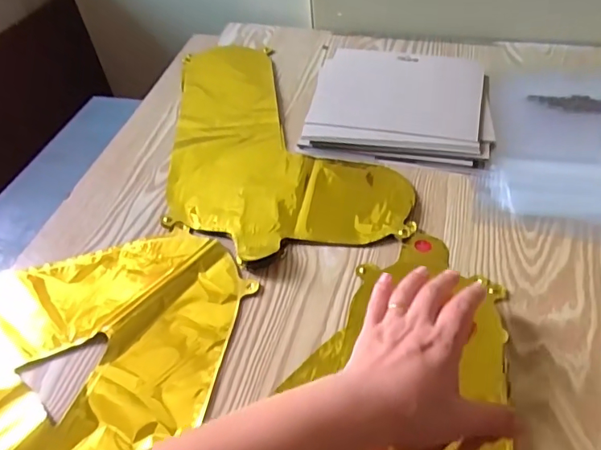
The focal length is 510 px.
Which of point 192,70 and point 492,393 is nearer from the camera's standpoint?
point 492,393

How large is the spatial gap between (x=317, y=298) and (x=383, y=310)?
0.072 metres

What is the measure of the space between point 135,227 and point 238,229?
11.4 centimetres

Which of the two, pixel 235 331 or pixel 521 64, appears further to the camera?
pixel 521 64

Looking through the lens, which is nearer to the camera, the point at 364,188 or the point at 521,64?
the point at 364,188

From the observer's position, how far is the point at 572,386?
366 millimetres

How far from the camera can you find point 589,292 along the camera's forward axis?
16.61 inches

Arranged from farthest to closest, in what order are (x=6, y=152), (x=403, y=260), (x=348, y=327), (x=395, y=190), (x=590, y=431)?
(x=6, y=152) > (x=395, y=190) > (x=403, y=260) > (x=348, y=327) > (x=590, y=431)

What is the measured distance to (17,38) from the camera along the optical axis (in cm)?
98.2

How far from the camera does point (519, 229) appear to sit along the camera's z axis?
1.564ft

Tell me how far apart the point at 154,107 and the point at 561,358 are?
55.5cm

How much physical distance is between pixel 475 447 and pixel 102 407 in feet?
0.878

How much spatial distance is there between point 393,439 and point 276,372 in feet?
0.392

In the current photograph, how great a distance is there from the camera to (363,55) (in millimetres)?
699

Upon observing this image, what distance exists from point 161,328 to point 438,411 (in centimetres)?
23.2

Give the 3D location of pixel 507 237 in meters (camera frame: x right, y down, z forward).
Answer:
(0.192, 0.012, 0.471)

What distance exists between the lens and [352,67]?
0.677 metres

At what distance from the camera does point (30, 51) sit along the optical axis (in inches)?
39.78

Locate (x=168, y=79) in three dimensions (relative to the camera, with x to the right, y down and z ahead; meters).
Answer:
(-0.188, -0.207, 0.721)

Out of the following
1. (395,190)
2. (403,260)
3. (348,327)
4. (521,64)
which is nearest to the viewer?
(348,327)

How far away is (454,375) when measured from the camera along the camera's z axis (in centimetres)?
33.4

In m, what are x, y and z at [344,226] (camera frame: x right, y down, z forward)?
(0.043, 0.001, 0.491)

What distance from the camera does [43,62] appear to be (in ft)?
3.405
